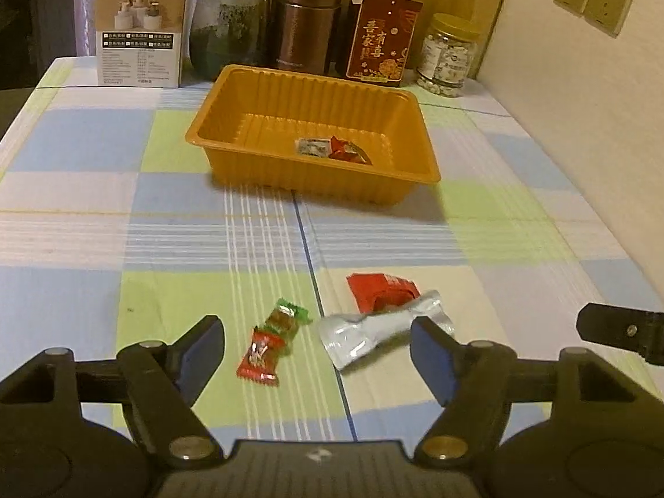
- If someone slid the silver packet at x=380, y=332 over to the white box at x=142, y=24, would it travel up or down in the frame?
- Up.
- camera-relative depth of the red box at x=382, y=38 versus the red packet at x=382, y=293: closer or farther?
- Farther.
- So to get the silver packet at x=380, y=332 to the white box at x=142, y=24, are we moving it closer to the camera or farther from the camera?
- Farther.
